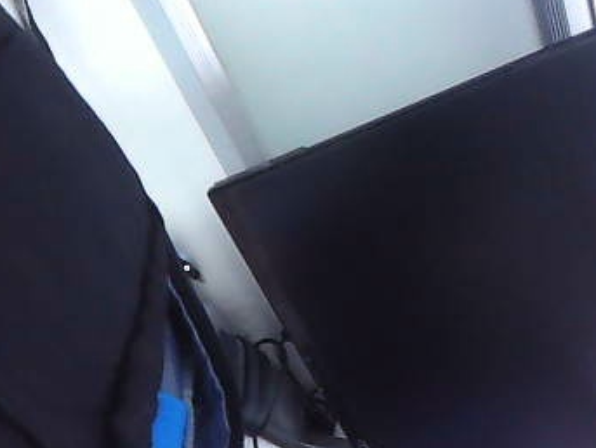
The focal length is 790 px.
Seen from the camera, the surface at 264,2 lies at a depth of 577 mm.
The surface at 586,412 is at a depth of 636 mm.
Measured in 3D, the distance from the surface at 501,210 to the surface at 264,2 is 225 mm.
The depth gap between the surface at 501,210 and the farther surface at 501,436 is 110 mm.
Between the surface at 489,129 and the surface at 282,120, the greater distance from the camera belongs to the surface at 282,120.
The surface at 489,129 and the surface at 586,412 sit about 274 mm from each other.
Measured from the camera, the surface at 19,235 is 294 mm away.
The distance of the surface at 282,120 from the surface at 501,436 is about 319 mm.
